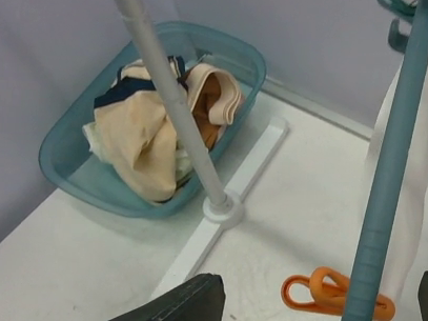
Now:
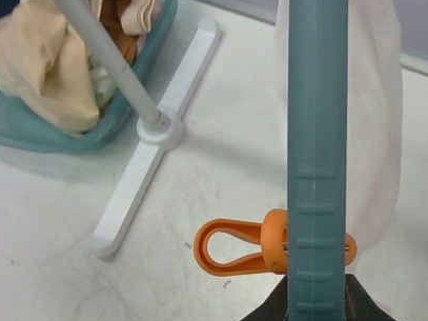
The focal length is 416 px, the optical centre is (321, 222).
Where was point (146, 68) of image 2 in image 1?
[220, 152]
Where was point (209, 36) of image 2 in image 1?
[278, 132]
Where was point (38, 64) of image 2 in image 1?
[137, 143]
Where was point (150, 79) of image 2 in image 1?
[221, 159]
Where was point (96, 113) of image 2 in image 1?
[173, 186]
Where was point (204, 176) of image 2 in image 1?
[256, 254]
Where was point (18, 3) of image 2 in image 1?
[132, 94]
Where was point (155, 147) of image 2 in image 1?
[216, 225]
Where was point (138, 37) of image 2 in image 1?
[220, 127]
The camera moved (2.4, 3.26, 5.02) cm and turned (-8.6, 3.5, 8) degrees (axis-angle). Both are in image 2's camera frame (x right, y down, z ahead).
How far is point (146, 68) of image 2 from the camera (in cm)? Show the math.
Same point in image 1: (220, 152)
Lens distortion: small
With the camera's turn undone = (220, 152) rotated by (8.6, -3.5, -8) degrees = (175, 102)
Disparity in y = 102 - 68 = 34 px
Pixels from centre = 102 - 222 = -120 px
Depth = (focal length * move down - pixels from centre * move ahead) / disparity = (416 * 3.26 - (-120) * 5.02) / 34 = (1356.16 - (-602.4)) / 34 = 1958.56 / 34 = 57.6 cm
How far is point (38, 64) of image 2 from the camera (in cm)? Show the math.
Same point in image 1: (137, 143)
Lens distortion: too large to triangulate
Depth by eye: about 46.6 cm
